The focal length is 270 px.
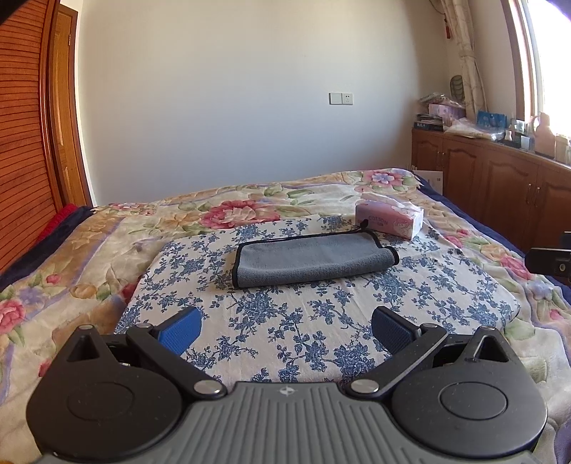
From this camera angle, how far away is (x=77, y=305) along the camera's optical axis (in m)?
0.436

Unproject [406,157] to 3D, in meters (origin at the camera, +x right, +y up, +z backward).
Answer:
(0.956, 0.723, -1.915)

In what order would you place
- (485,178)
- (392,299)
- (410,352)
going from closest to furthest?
(410,352) < (392,299) < (485,178)

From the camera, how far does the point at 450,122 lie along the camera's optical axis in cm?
144.0

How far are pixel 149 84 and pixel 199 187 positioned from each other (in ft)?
2.875

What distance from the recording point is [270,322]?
373 millimetres

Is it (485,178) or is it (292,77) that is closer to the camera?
(485,178)

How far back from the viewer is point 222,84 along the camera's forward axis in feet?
4.980

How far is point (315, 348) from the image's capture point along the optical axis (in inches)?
12.66

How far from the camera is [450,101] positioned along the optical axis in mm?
1416

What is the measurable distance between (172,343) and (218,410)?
6.5 centimetres

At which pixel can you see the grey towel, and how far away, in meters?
[314,261], 0.510 meters

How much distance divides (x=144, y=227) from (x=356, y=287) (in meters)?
0.730

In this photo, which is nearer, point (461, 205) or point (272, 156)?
point (461, 205)

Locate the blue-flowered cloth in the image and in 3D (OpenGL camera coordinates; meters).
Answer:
(321, 321), at (0.048, -0.106, -0.368)

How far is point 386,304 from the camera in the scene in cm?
38.9

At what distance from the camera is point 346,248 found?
1.799ft

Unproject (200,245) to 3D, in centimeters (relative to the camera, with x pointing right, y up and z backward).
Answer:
(-21.9, 0.4, -63.5)

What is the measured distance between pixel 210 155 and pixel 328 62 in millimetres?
1078
